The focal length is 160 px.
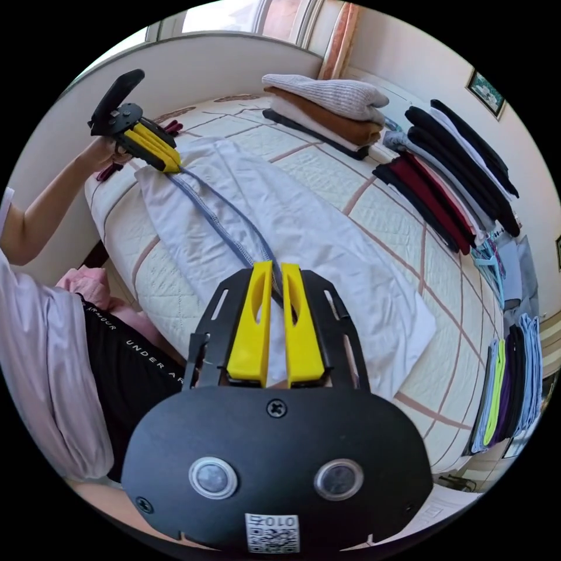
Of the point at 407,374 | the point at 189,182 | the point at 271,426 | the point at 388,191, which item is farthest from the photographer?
the point at 388,191

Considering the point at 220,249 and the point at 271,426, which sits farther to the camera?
the point at 220,249

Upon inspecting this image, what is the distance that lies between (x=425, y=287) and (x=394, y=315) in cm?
12.2

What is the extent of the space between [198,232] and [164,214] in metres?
0.081

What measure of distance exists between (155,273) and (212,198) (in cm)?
14.9

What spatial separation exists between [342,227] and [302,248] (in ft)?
0.289

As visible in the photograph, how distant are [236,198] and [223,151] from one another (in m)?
0.186

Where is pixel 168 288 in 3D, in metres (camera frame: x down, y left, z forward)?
(0.004, 0.152, 0.193)

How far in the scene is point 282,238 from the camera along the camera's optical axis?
0.226 metres

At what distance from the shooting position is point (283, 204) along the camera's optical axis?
0.811 feet

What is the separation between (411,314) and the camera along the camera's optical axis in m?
0.215

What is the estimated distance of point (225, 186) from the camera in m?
0.244

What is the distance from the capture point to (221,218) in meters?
0.224

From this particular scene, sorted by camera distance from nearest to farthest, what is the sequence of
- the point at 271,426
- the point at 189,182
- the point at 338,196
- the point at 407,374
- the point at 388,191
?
the point at 271,426 → the point at 407,374 → the point at 189,182 → the point at 338,196 → the point at 388,191

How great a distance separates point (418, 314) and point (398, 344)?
3.03 inches

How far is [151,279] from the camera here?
19.5cm

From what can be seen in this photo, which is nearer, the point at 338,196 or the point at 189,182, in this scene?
the point at 189,182

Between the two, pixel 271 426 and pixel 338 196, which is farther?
pixel 338 196

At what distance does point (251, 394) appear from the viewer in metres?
0.048

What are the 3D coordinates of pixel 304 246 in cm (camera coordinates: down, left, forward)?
(-5.5, -3.4, 22.6)

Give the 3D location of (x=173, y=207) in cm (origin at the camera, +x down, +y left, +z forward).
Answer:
(-13.1, 17.6, 22.0)

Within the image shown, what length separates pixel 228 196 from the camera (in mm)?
238

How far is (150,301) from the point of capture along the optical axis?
191 mm
